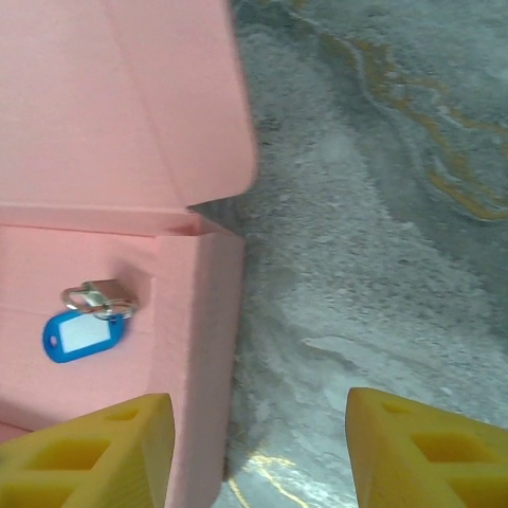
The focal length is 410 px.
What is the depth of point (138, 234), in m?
0.18
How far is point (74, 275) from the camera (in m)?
0.19
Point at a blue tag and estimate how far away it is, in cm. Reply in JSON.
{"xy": [74, 336], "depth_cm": 18.8}
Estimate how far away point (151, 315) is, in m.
0.18
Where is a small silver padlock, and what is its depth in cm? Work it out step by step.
Position in the image: (104, 298)
Opposite edges: (64, 301), (134, 298)
Apparent size = √((134 - 64)² + (301 - 298)²) = 70 px
Real size ≈ 2.8 cm
Distance = focal length × real size / apparent size = 410 × 2.8 / 70 = 16.4 cm
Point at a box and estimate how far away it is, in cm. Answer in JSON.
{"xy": [32, 126], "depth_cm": 13.3}
